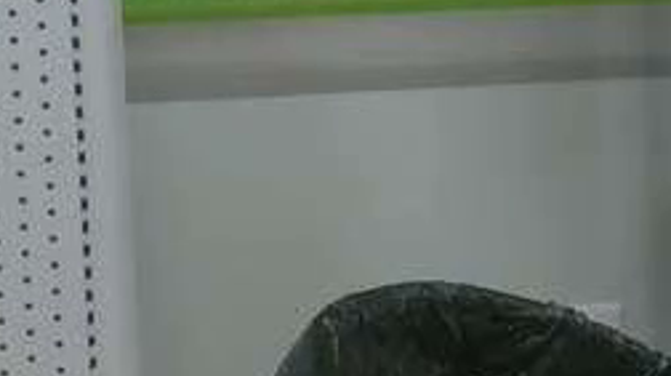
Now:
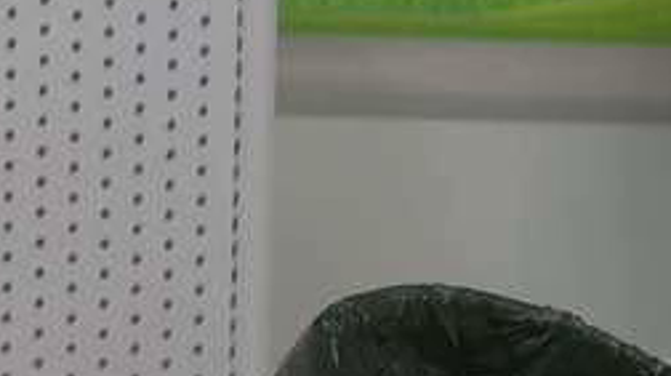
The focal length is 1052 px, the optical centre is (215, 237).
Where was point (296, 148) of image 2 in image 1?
[217, 128]
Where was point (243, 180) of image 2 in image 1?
[91, 165]
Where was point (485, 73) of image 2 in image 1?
[393, 44]
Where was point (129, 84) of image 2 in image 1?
out of view
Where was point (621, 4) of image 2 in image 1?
out of view
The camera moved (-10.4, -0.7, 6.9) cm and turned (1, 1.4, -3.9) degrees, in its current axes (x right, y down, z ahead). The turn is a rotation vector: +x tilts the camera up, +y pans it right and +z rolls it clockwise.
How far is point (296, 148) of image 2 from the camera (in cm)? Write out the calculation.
Same point in image 1: (217, 128)
Lens distortion: small
Corrected for the turn = (217, 128) rotated by (-1, -1.4, 3.9) degrees = (198, 146)
Parallax in x = 198 − 296 = -98 px
Pixels from centre = 198 − 215 = -17 px
Depth = (focal length × move right − pixels from centre × move ahead) ÷ parallax = (1052 × (-10.4) − (-17) × 6.9) ÷ (-98) = (-10940.8 − (-117.3)) ÷ (-98) = -10823.5 ÷ (-98) = 110.4 cm
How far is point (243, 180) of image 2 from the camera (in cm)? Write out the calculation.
Same point in image 1: (91, 165)
Lens distortion: small
Corrected for the turn = (91, 165) rotated by (-1, -1.4, 3.9) degrees = (70, 174)
Parallax in x = 70 − 243 = -173 px
Pixels from centre = 70 − 215 = -145 px
Depth = (focal length × move right − pixels from centre × move ahead) ÷ parallax = (1052 × (-10.4) − (-145) × 6.9) ÷ (-173) = (-10940.8 − (-1000.5)) ÷ (-173) = -9940.3 ÷ (-173) = 57.5 cm
